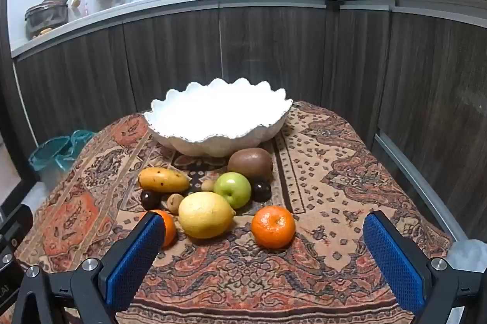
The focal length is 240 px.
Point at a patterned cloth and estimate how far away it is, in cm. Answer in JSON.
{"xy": [224, 307], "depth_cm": 18.3}
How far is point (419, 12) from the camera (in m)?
0.35
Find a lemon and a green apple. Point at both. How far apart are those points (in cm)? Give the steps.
Lemon: pixel (205, 214), depth ≈ 23.7 cm
Green apple: pixel (233, 186), depth ≈ 28.6 cm
Offset in the image plane ≈ 3.2 cm
Depth offset = 28.6 - 23.7 = 4.9 cm
Straight-line distance = √(offset in the image plane² + depth offset²) = √(3.2² + 4.9²) = 5.9 cm
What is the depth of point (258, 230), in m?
0.24
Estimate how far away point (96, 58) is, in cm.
80.3
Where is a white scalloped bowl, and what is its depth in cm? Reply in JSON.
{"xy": [216, 119], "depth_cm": 51.6}
